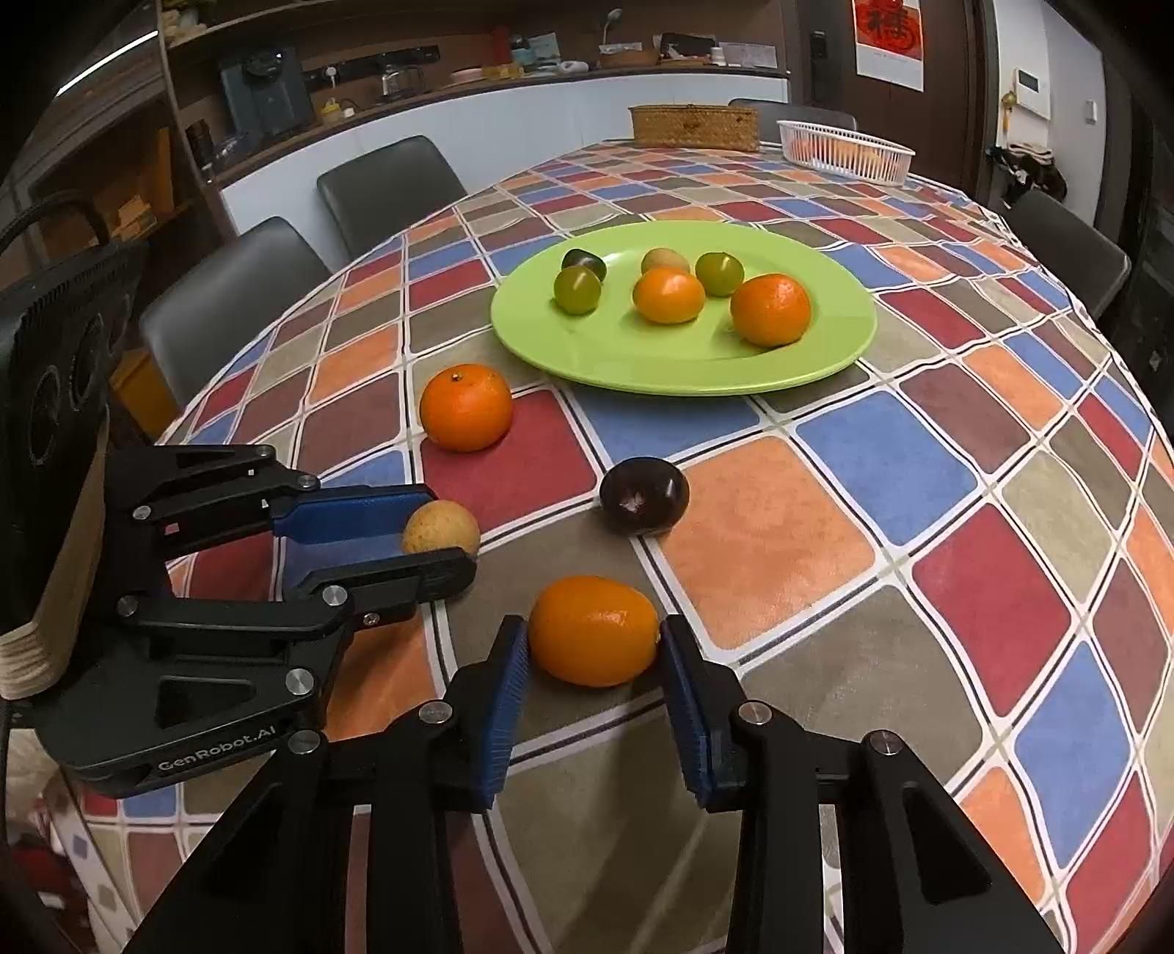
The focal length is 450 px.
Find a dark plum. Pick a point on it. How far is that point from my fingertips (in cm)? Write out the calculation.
Where the fingertips would meet: at (597, 630), depth ≈ 12.9 cm
Dark plum: at (644, 494), depth ≈ 14.0 cm
Forward = object depth - fingertip depth = 14.0 - 12.9 = 1.1 cm
Right of the fingertips ≈ 1.5 cm
Down from the fingertips ≈ -4.0 cm
Distance = sqrt(forward^2 + right^2 + down^2) = sqrt(1.1^2 + 1.5^2 + (-4.0)^2) = 4.4 cm
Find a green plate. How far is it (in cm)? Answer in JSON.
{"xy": [808, 368], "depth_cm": 16.8}
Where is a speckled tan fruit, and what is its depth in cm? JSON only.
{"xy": [441, 530], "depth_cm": 14.1}
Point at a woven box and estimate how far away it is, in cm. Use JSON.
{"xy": [694, 127], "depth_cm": 63.4}
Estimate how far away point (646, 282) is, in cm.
21.2
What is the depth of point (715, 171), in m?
0.50
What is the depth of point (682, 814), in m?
0.10
